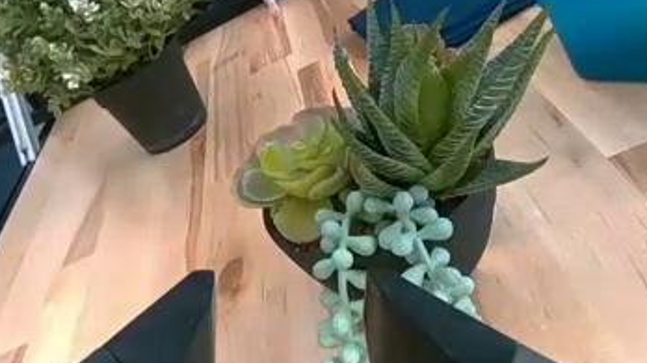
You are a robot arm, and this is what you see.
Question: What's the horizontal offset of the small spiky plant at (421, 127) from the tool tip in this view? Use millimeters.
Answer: 52 millimeters right or so.

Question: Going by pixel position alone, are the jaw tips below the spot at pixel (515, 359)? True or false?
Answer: False.

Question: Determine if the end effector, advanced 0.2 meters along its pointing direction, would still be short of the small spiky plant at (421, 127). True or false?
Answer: False.

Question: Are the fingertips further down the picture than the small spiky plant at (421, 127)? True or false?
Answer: True.

